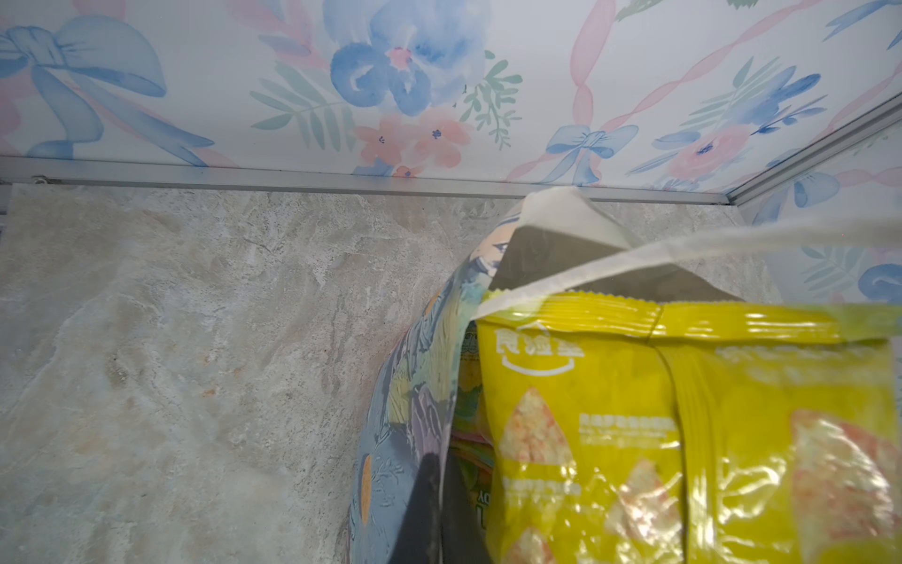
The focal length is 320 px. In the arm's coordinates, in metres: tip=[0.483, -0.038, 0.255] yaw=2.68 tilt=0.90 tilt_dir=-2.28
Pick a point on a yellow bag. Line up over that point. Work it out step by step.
Yellow bag: at (743, 396)
Where the gripper would land: (366, 444)
Error right in the image ≈ 0.078 m
Error up in the image ≈ 0.019 m
Image right, in the arm's axes = (cos(yaw), sin(yaw)) = (cos(2.68), sin(2.68)) = (-0.895, 0.445)
Image up, in the arm's axes = (-sin(yaw), cos(yaw)) = (-0.445, -0.895)
Move = error right × image right + error up × image up = 0.078 × (-0.895, 0.445) + 0.019 × (-0.445, -0.895) = (-0.078, 0.018) m
New position = tip + move = (0.483, -0.038) + (-0.078, 0.018) = (0.405, -0.020) m
Length of the move = √((-0.078)² + 0.018²) = 0.080 m
Already lined up (within 0.02 m)? 0.080 ≥ 0.02, so no
